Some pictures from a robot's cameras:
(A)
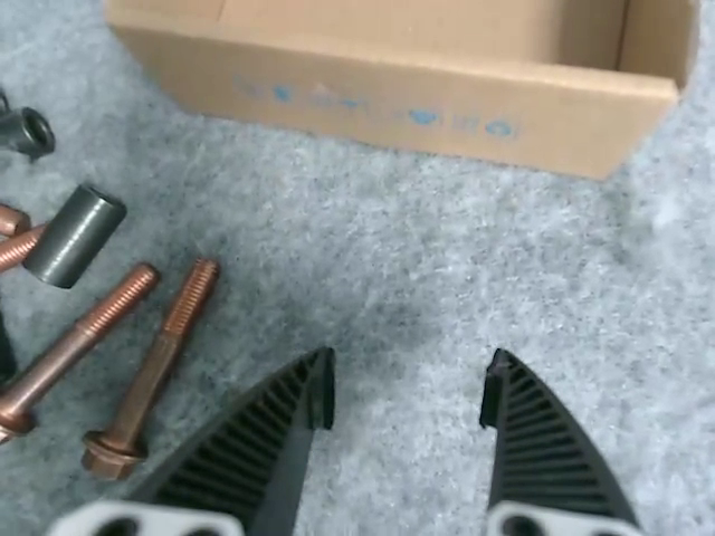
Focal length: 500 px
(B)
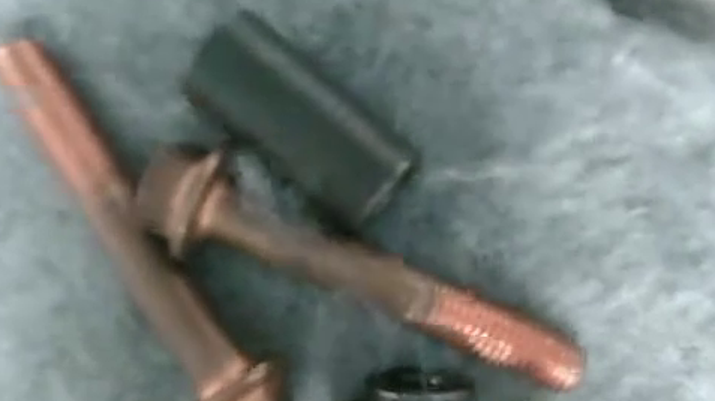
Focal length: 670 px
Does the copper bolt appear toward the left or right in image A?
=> Left
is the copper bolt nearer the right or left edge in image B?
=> Left
